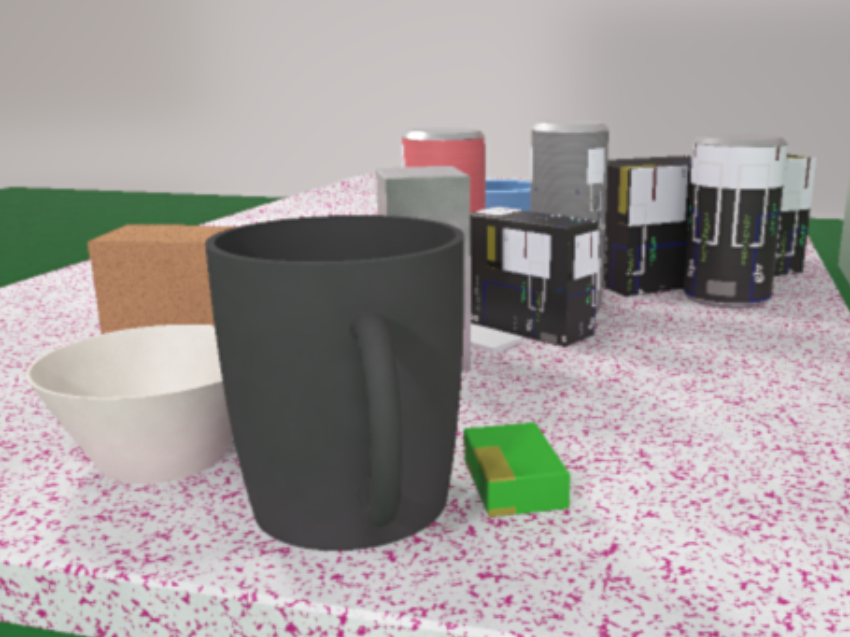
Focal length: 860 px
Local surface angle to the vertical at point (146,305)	0 degrees
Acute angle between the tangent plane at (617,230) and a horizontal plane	90 degrees
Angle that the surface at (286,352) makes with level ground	89 degrees
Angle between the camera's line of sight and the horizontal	16 degrees
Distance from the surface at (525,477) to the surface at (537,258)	23 cm
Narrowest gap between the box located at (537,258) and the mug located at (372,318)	18 cm
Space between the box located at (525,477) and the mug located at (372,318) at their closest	1 cm
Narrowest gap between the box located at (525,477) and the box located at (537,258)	16 cm
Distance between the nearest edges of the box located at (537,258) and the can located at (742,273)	11 cm
